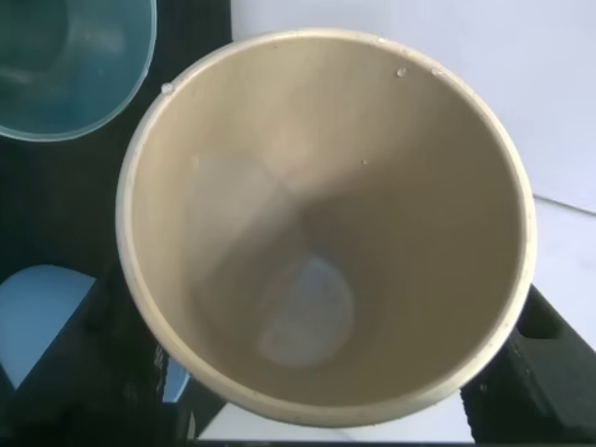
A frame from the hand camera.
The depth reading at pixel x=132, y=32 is 13 cm.
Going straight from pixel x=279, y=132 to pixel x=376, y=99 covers 3 cm.
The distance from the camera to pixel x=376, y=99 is 10 cm.
